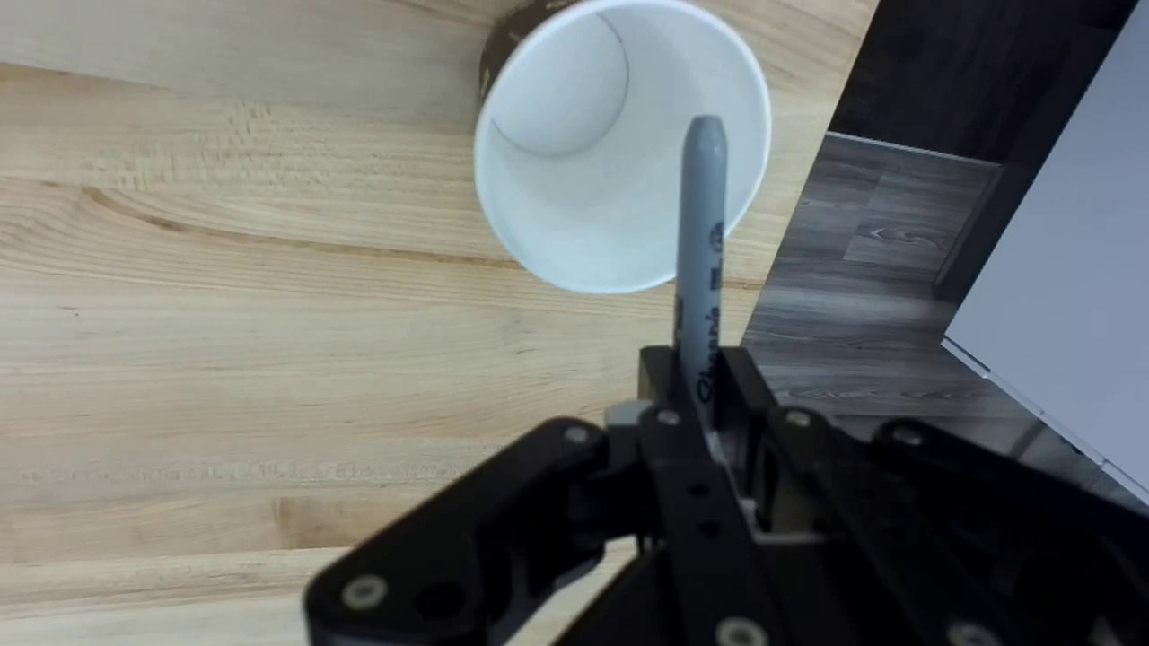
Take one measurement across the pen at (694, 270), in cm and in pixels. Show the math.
True size: about 1.0 cm
Endpoints: (677, 270), (721, 272)
Size in the image = sqrt((721 - 677)^2 + (272 - 270)^2) = 44 px
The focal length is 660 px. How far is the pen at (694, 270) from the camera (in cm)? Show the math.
Depth = focal length * true size / size in the image = 660 * 1.0 / 44 = 15.0 cm
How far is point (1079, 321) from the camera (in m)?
1.364
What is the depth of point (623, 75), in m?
0.276
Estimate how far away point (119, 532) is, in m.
0.346
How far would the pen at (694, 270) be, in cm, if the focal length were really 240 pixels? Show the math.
Depth = focal length * true size / size in the image = 240 * 1.0 / 44 = 5.5 cm
